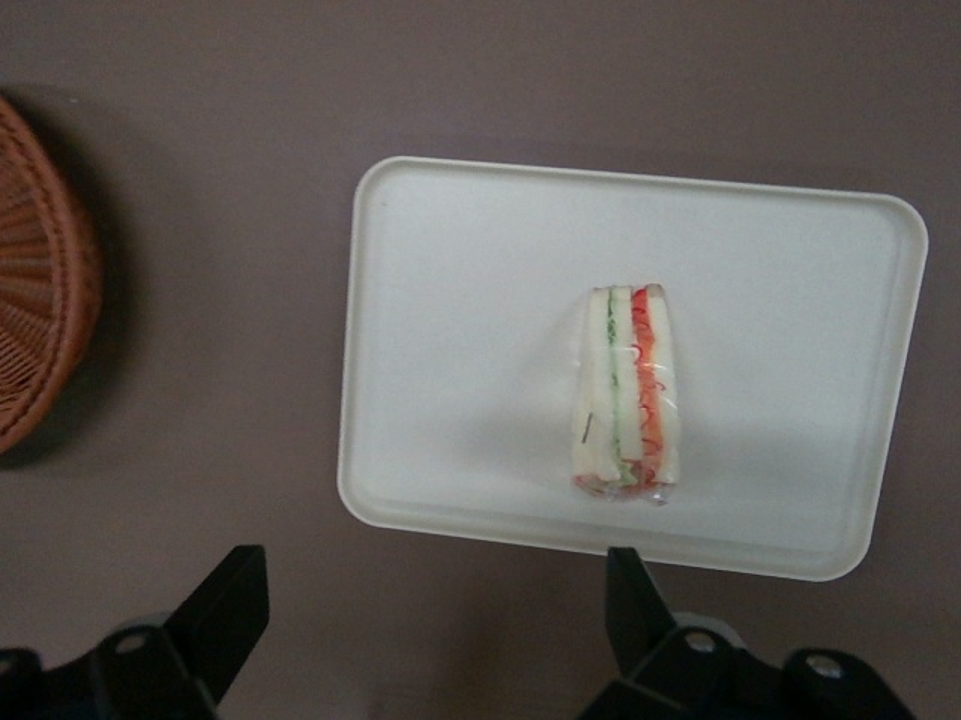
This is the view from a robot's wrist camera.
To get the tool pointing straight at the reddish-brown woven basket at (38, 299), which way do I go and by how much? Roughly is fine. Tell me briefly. Shift it 0.31 m left and 0.06 m up.
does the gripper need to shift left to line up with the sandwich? no
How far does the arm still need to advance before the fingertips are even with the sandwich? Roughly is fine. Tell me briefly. 0.20 m more.
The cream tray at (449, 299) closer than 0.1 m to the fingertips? no
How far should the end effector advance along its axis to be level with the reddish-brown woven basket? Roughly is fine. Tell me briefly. Around 0.27 m forward.
